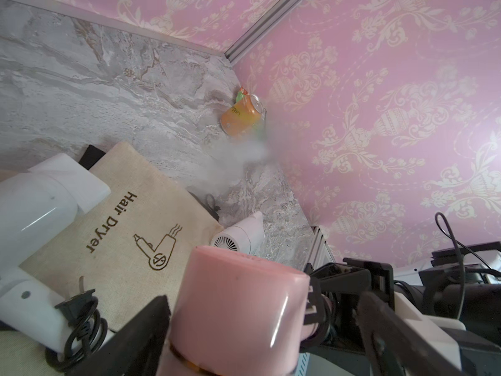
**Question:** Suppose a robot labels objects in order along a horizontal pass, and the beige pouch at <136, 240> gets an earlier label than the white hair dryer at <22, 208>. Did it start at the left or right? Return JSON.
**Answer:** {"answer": "right"}

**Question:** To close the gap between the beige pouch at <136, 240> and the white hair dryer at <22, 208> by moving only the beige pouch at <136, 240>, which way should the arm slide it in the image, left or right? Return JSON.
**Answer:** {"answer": "left"}

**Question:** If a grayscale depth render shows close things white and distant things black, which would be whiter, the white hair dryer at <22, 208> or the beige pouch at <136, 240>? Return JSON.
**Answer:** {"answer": "the white hair dryer"}

